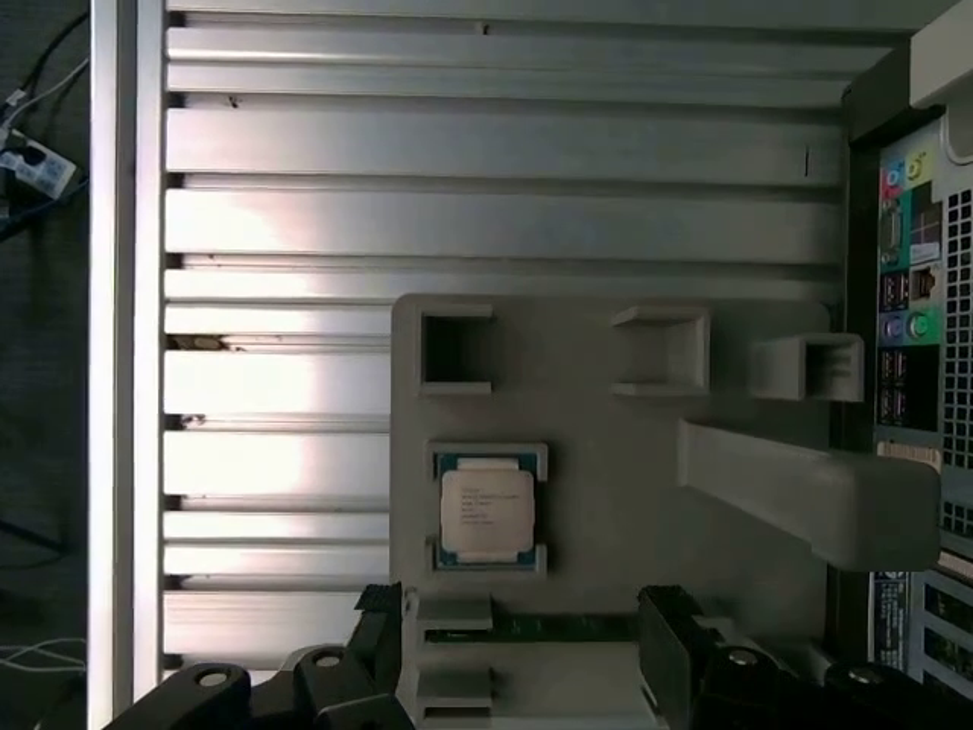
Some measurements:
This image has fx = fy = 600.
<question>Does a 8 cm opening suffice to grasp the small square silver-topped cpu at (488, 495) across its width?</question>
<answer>yes</answer>
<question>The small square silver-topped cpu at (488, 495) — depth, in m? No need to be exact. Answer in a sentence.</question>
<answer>Measured from the camera, the small square silver-topped cpu at (488, 495) is 0.28 m away.</answer>
